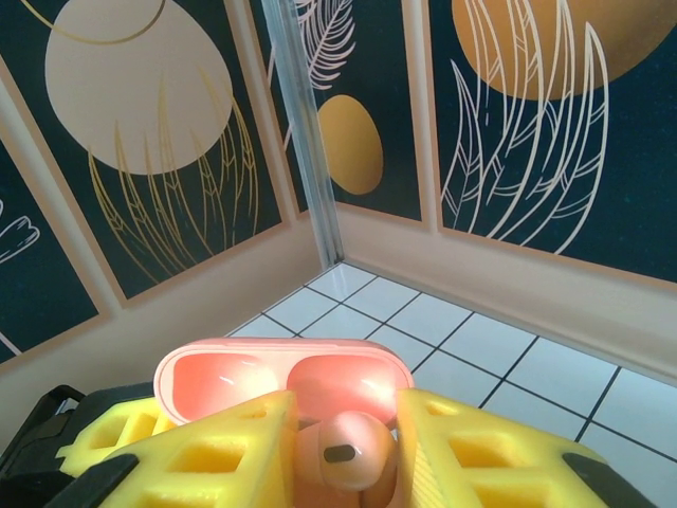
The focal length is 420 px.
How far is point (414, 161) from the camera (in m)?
0.649
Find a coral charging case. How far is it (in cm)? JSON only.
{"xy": [207, 376], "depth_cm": 10.4}
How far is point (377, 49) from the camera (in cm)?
60.3
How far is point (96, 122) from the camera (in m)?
0.567
